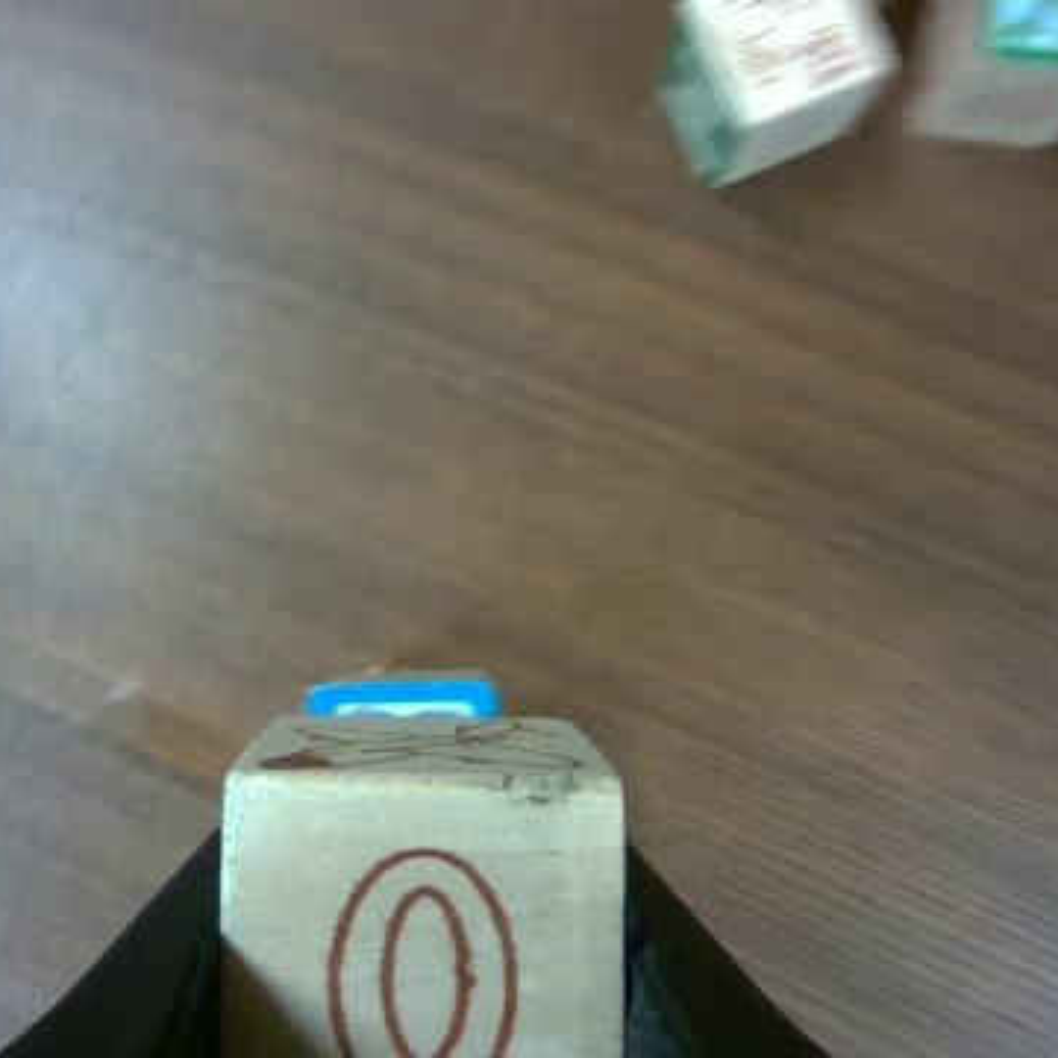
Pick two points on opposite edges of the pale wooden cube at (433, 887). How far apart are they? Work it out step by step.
Real span ≈ 3.1 cm
Edge pixels: (221, 887), (624, 887)
Span in pixels = 624 − 221 = 403 px
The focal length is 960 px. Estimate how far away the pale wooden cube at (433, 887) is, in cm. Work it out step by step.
Distance from the camera = focal length × real span / span in pixels = 960 × 3.1 / 403 = 7.4 cm
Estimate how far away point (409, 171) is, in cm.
22.3
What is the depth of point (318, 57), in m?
0.23
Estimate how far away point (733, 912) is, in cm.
20.5
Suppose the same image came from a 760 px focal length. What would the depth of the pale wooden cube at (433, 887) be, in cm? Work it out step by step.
Distance from the camera = focal length × real span / span in pixels = 760 × 3.1 / 403 = 5.8 cm
